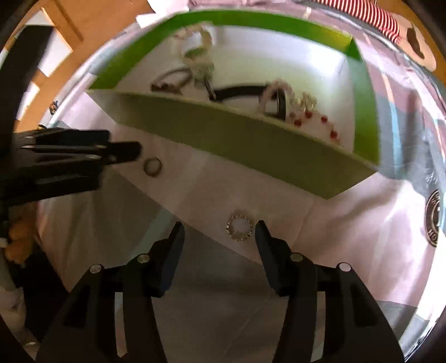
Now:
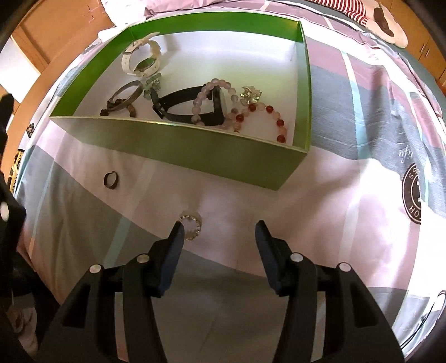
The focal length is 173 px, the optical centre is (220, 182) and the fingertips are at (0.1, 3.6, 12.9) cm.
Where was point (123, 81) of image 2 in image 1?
[168, 67]
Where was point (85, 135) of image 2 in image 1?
[124, 114]
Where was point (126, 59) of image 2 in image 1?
[177, 44]
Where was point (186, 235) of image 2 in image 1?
[235, 235]
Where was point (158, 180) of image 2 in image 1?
[209, 173]
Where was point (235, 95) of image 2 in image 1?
[294, 99]
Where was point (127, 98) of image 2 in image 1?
[175, 84]
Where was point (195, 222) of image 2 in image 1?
[248, 223]
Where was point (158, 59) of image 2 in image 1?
[209, 50]
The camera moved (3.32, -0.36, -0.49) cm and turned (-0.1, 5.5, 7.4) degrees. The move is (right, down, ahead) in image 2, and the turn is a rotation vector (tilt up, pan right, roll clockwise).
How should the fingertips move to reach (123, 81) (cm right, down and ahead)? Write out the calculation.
Same point in image 1: (168, 67)
Lens distortion: too large to triangulate
Depth by eye ≈ 21.3 cm
Right of the camera ≈ -15.8 cm
Down from the camera ≈ -16.4 cm
Offset = (right, down, depth) − fingertips = (-15.8, -16.4, 21.3) − (0.1, 3.6, 12.9) = (-15.9, -20.0, 8.4) cm
Between the fingers? no
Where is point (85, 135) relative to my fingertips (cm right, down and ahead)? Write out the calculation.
Same point in image 1: (124, 114)
Lens distortion: too large to triangulate
Depth by eye ≈ 14.6 cm
Right of the camera ≈ -15.3 cm
Down from the camera ≈ -5.3 cm
Offset = (right, down, depth) − fingertips = (-15.3, -5.3, 14.6) − (0.1, 3.6, 12.9) = (-15.4, -8.9, 1.7) cm
Between the fingers? no
